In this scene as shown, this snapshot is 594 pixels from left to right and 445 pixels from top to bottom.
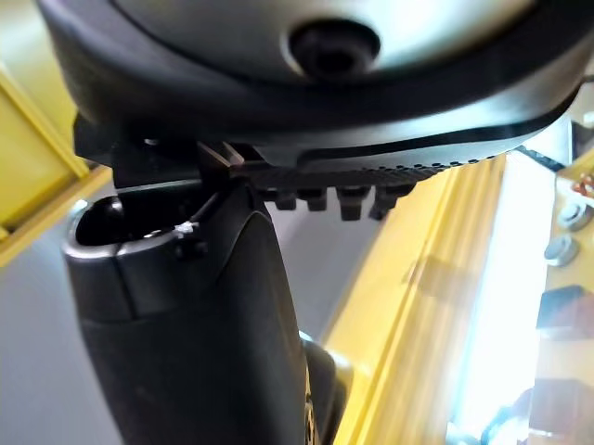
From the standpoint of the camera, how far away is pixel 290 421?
0.076 m

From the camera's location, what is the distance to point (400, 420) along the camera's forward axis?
0.529 ft

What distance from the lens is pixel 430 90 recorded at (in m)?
0.048

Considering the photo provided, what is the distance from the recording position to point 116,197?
0.201ft

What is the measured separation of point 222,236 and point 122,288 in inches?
0.70

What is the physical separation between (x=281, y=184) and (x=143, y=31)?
1.98 inches

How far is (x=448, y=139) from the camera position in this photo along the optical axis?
58 mm

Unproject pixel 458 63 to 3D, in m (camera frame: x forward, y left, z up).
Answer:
(0.046, -0.026, 0.027)

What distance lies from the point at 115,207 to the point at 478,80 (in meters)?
0.074

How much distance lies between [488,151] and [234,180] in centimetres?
6.1

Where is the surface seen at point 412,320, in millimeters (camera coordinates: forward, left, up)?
(181, -71, -61)

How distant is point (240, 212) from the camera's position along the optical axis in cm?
6.5

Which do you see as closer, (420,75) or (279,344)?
(420,75)

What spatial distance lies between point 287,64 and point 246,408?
2.72 inches

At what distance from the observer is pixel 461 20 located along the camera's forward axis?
0.042 meters

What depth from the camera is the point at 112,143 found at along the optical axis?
6.1cm

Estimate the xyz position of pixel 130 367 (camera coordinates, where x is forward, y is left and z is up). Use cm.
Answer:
(4.9, 3.0, -2.5)

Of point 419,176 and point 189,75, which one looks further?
point 419,176

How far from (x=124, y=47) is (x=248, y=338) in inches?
2.23

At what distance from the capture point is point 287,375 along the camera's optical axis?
0.075m
